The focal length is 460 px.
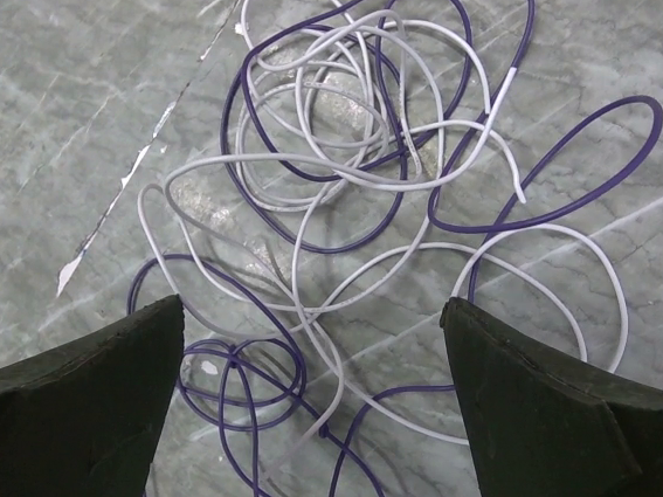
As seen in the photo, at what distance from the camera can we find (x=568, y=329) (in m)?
0.152

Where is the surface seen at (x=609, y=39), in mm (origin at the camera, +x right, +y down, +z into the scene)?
(91, -68, 149)

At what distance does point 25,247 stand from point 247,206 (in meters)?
0.126

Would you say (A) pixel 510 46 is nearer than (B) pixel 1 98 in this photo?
Yes

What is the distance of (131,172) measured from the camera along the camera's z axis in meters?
0.207

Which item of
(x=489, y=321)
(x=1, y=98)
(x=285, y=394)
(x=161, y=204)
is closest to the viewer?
(x=489, y=321)

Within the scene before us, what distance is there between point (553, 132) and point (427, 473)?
0.127 metres

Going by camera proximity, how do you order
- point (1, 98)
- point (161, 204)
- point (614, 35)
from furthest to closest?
1. point (1, 98)
2. point (161, 204)
3. point (614, 35)

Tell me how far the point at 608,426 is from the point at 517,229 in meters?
0.104

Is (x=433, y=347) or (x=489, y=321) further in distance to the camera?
(x=433, y=347)

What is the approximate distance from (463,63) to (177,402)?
17.9 cm

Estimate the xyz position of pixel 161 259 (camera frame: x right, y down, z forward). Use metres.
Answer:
(-0.075, 0.005, 0.201)

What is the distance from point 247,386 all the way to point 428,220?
94 mm

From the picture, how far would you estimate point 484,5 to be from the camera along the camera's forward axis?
161 mm

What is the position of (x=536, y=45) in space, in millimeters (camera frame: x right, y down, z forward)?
(70, -69, 156)

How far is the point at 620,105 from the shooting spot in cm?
14.7

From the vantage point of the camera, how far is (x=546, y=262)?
6.06 inches

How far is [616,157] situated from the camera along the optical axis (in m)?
0.148

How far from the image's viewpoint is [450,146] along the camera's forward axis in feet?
0.539

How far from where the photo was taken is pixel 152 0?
0.205 m

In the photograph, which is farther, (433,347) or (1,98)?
(1,98)

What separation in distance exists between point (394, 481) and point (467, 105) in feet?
0.456

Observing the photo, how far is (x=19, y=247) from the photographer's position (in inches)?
8.99
